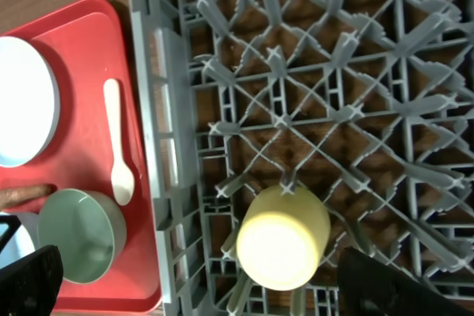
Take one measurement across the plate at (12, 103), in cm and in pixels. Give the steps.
True span ≈ 18.3 cm
Opposite edges: (11, 37), (11, 166)
Apparent span = 166 − 37 = 129 px
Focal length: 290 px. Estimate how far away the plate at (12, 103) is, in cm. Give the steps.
Distance = focal length × true span / apparent span = 290 × 18.3 / 129 = 41.1 cm
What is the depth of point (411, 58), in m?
0.249
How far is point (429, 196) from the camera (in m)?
0.263
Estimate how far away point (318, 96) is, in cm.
26.1
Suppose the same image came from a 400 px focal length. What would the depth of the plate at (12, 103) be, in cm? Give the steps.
Distance = focal length × true span / apparent span = 400 × 18.3 / 129 = 56.7 cm
